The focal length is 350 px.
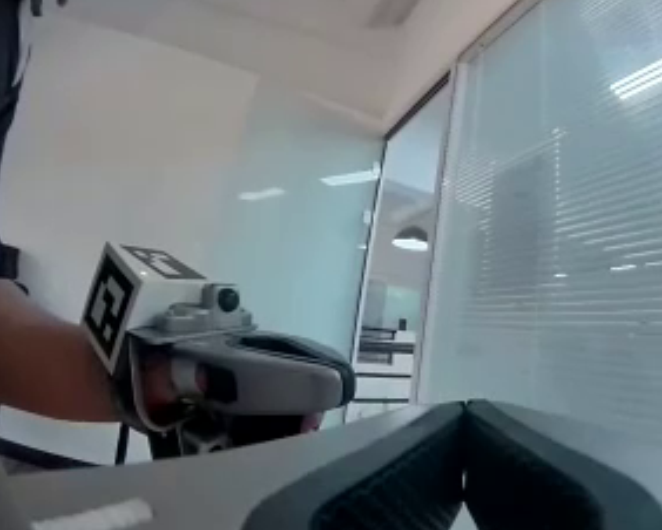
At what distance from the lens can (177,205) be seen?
1868 mm

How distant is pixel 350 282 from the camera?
1974 mm

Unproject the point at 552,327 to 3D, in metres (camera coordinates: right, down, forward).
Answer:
(0.449, 0.144, 0.642)

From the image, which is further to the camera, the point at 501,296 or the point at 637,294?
the point at 501,296

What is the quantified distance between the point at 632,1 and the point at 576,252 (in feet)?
2.062

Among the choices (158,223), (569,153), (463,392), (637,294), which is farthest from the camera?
(158,223)

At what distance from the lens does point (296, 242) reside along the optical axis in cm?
195.3

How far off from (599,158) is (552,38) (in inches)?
18.13

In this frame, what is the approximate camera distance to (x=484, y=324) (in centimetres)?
86.7

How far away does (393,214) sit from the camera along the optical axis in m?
1.988

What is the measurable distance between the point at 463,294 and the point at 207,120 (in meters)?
1.656

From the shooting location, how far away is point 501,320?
0.808m

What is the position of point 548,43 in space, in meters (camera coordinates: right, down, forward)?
(0.570, -0.639, 0.757)

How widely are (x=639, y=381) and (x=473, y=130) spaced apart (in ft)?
3.082

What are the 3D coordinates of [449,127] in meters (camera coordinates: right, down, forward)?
(0.414, -0.512, 1.207)

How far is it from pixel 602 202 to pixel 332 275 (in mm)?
1515

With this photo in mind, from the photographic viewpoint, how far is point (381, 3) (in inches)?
82.49

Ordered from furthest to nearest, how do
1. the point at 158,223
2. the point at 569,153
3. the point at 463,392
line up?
the point at 158,223
the point at 463,392
the point at 569,153

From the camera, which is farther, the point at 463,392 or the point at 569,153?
the point at 463,392

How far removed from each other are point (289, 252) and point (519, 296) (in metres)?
1.360

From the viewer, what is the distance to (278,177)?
1967 millimetres

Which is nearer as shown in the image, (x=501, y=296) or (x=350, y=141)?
(x=501, y=296)

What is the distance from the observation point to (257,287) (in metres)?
1.903
